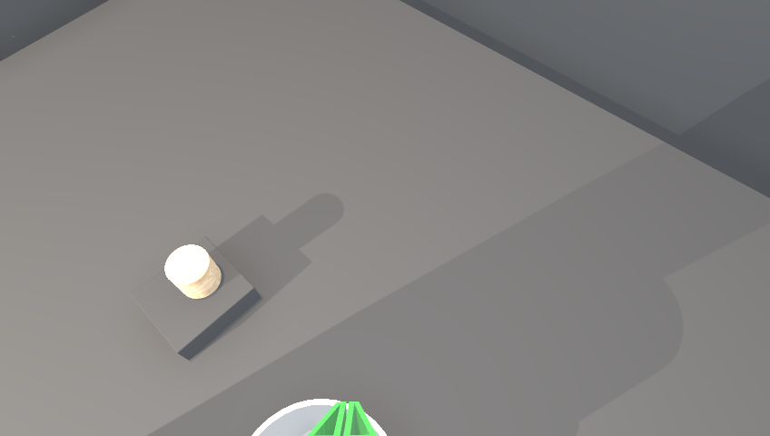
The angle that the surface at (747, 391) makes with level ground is 0°.
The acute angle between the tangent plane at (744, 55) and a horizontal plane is 90°.
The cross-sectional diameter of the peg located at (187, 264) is 3.3 centimetres.
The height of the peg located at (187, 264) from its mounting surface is 3.1 centimetres.
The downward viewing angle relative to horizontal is 61°.
